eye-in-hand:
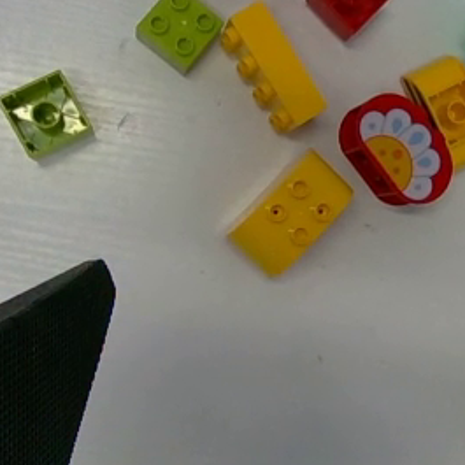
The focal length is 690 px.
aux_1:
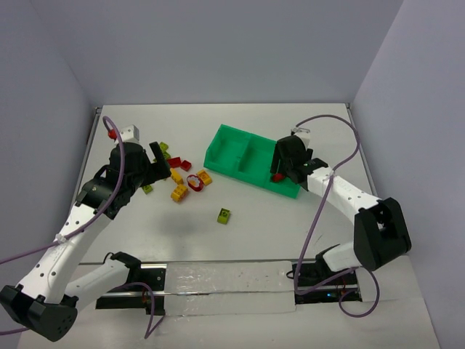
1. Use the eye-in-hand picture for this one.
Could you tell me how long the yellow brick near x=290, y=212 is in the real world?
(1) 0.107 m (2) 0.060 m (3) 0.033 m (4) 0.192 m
2
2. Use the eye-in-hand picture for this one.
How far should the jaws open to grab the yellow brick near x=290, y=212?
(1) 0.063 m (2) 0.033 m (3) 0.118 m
2
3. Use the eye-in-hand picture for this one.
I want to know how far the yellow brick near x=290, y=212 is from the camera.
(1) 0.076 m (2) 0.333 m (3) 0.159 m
2
